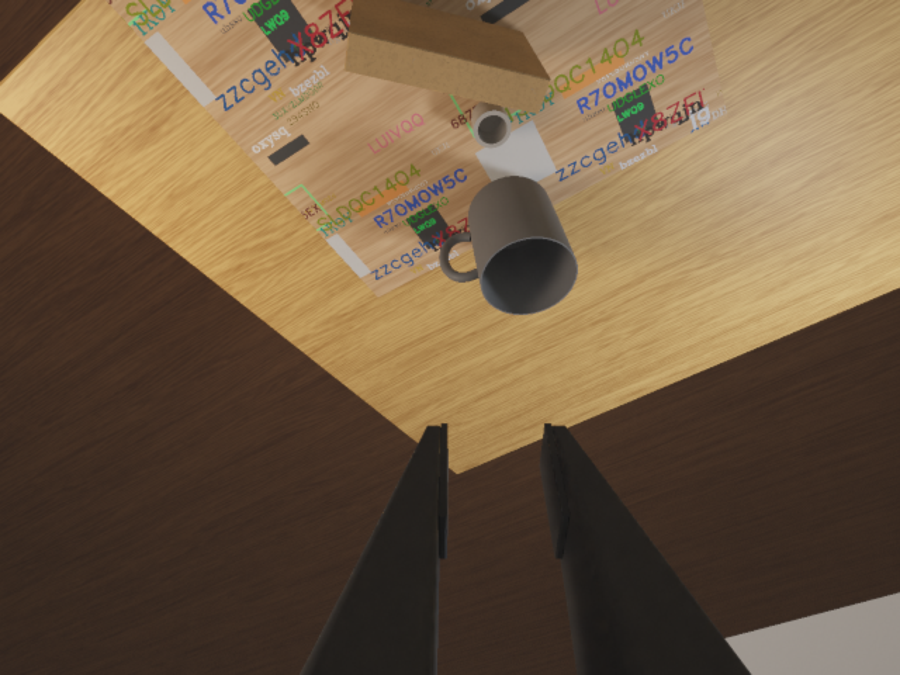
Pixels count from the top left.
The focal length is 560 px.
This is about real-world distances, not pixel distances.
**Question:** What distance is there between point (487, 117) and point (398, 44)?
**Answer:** 16.3 cm.

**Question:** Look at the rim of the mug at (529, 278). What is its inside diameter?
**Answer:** 8.9 cm.

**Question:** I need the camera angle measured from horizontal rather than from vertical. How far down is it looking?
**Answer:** 45 degrees.

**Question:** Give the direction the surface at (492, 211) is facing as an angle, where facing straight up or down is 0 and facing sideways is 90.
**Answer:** 89 degrees.

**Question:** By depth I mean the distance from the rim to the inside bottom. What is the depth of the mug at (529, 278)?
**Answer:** 10.8 cm.

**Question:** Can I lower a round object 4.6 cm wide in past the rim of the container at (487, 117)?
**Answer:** No.

